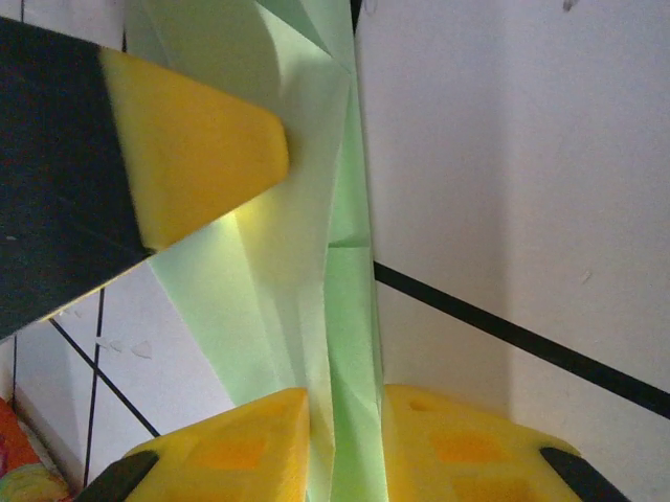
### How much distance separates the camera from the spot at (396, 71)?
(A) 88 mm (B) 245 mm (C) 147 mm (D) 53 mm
(A) 88 mm

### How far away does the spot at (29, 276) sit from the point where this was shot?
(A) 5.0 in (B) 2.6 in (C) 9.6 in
(B) 2.6 in

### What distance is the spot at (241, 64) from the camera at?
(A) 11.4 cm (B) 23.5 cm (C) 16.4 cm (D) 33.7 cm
(A) 11.4 cm

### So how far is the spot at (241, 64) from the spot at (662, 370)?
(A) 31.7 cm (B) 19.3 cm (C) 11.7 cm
(C) 11.7 cm

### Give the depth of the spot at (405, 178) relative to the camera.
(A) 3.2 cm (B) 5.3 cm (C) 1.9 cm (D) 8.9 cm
(D) 8.9 cm

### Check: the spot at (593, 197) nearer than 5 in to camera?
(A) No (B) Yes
(B) Yes

